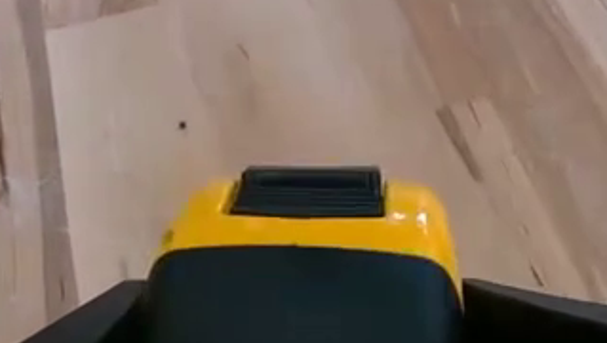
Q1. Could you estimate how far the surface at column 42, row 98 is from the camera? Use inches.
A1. Approximately 7.6 inches.

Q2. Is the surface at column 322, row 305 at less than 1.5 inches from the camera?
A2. No.

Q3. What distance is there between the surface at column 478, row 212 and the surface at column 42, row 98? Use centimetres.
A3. Approximately 13.9 centimetres.

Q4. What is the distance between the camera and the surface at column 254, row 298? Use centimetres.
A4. Approximately 8.6 centimetres.

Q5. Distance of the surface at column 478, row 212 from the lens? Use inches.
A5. Approximately 7.1 inches.

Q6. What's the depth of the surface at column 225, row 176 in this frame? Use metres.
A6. Approximately 0.182 metres.

